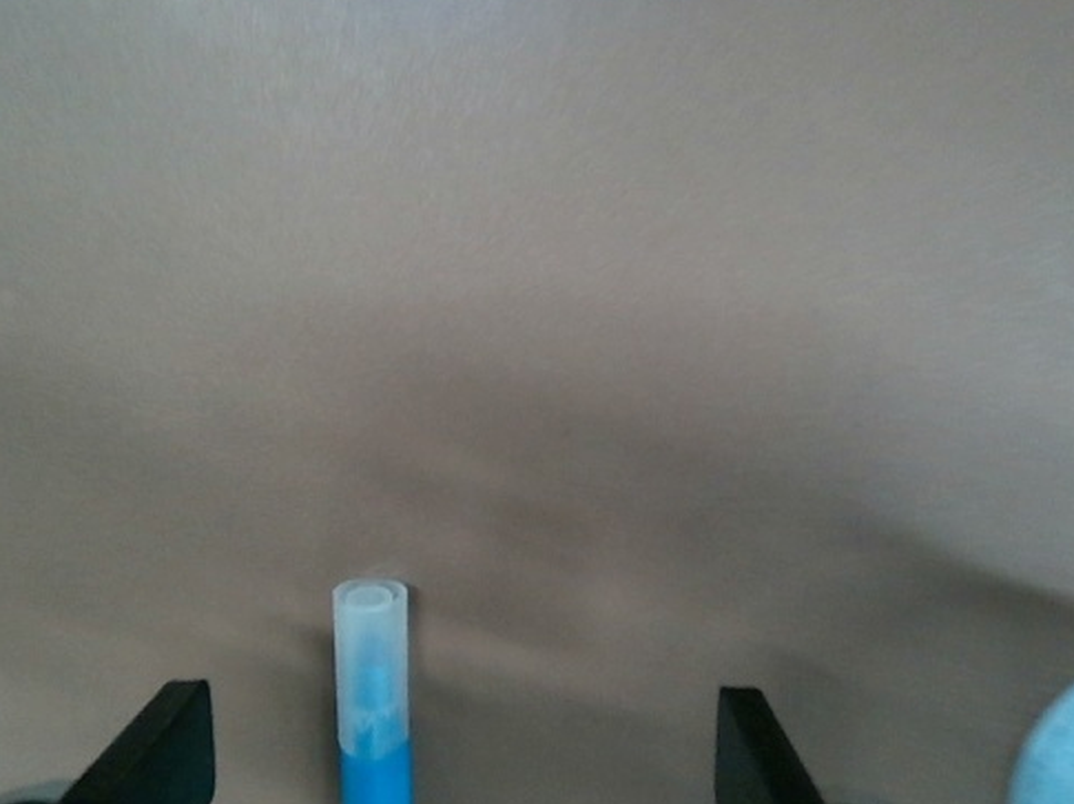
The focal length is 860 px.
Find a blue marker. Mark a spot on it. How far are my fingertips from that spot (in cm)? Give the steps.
Where the fingertips would meet: pixel (473, 707), depth ~ 16.4 cm
Blue marker: pixel (370, 607), depth ~ 18.0 cm
Ahead = object depth - fingertip depth = 18.0 - 16.4 = 1.6 cm
Right of the fingertips ~ -2.3 cm
Down from the fingertips ~ -1.5 cm
Distance = sqrt(ahead**2 + right**2 + down**2) = sqrt(1.6**2 + (-2.3)**2 + (-1.5)**2) = 3.2 cm
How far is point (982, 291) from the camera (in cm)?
17.0
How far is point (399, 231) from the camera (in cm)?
16.9
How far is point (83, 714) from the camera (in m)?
0.194
